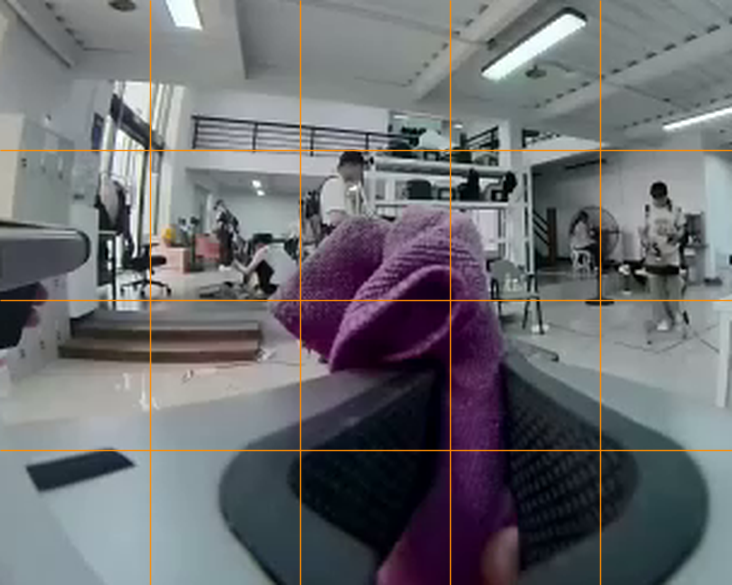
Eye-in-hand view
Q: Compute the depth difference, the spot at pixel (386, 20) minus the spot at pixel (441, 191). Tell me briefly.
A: Around -141 centimeters, I think.
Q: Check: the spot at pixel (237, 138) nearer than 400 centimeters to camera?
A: nope
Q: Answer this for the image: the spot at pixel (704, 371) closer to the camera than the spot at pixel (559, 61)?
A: yep
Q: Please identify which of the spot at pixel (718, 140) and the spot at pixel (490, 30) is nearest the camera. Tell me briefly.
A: Pretty sure it's the spot at pixel (490, 30).
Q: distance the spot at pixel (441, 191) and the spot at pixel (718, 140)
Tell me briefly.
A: The distance is about 464 centimeters.
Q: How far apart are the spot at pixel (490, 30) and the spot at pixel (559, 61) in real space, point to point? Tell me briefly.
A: Around 125 centimeters, point to point.
